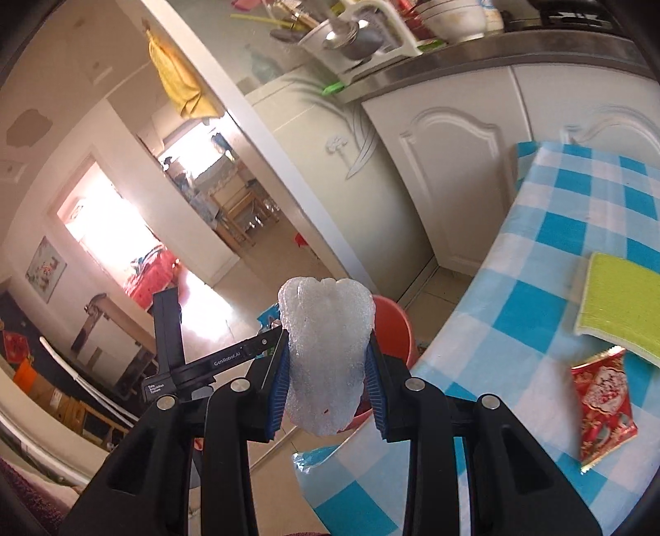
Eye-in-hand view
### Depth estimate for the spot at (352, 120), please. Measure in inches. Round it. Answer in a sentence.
The camera sees the spot at (352, 120) at a depth of 25 in.

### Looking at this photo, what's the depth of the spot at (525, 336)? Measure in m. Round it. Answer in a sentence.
The distance between the lens and the spot at (525, 336) is 0.16 m.

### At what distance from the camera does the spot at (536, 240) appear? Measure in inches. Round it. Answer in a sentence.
The spot at (536, 240) sits 8 in from the camera.

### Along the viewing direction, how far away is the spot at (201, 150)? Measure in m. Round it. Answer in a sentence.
From the viewpoint of this photo, the spot at (201, 150) is 3.17 m away.

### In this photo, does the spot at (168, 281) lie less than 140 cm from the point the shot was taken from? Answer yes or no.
No

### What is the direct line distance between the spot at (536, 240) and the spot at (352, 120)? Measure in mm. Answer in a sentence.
Measured in 3D, the distance from the spot at (536, 240) to the spot at (352, 120) is 620 mm.

